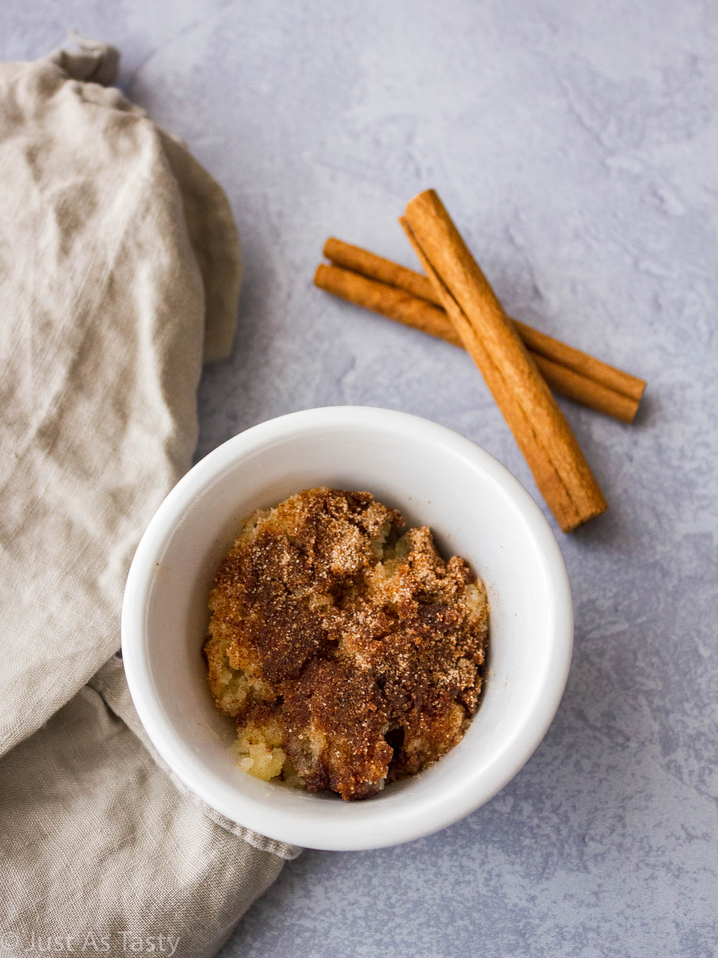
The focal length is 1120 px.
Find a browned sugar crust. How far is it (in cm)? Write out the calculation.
Pixel: (342, 643)
Edge pixels: (305, 490), (380, 786)
Apparent size = √((380 − 305)² + (786 − 490)²) = 305 px
Physical size ≈ 6.1 cm
Distance from the camera = focal length × physical size / apparent size = 1120 × 6.1 / 305 = 22.4 cm
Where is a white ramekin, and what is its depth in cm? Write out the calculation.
Pixel: (424, 498)
Edge pixels: (125, 640), (569, 590)
Apparent size = √((569 − 125)² + (640 − 590)²) = 447 px
Physical size ≈ 8.8 cm
Distance from the camera = focal length × physical size / apparent size = 1120 × 8.8 / 447 = 22.0 cm
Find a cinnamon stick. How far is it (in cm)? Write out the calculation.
Pixel: (502, 365)
Edge pixels: (413, 198), (586, 520)
Apparent size = √((586 − 413)² + (520 − 198)²) = 366 px
Physical size ≈ 8.8 cm
Distance from the camera = focal length × physical size / apparent size = 1120 × 8.8 / 366 = 26.9 cm
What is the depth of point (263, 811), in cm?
20.6
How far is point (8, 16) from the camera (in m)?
0.31
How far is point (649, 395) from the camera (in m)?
0.28
